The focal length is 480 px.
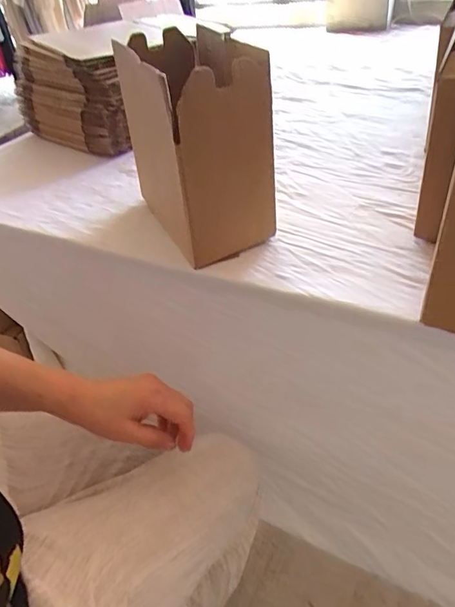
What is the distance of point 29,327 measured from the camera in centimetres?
74.0

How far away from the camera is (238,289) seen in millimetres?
473

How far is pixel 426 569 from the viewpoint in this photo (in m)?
0.636

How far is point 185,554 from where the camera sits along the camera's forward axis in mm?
469

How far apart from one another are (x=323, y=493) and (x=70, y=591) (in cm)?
37.5

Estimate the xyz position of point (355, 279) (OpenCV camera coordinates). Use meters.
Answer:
(0.124, -0.023, 0.462)

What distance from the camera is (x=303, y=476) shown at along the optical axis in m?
0.665

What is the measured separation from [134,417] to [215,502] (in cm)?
13.5

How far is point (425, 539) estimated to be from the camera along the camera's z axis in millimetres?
604

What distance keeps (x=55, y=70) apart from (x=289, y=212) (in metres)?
0.475

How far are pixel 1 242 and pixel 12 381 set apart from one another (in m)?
0.258

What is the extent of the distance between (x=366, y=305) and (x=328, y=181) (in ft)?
0.898

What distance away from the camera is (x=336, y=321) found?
1.444 ft

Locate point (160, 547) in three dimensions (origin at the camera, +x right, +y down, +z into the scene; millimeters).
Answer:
(-64, 234, 459)

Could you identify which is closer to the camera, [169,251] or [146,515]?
[146,515]

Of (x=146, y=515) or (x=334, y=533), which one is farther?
(x=334, y=533)

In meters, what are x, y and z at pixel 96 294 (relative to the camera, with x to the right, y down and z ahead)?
(-0.169, -0.012, 0.617)

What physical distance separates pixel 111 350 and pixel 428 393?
1.458ft

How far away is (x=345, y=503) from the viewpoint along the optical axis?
0.650 meters

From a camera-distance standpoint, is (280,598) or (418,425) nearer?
(418,425)

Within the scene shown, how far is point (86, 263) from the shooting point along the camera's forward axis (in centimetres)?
57.7

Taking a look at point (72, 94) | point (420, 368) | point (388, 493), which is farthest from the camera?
point (72, 94)

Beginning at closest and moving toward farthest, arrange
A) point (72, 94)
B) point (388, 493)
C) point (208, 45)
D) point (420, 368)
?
1. point (420, 368)
2. point (208, 45)
3. point (388, 493)
4. point (72, 94)
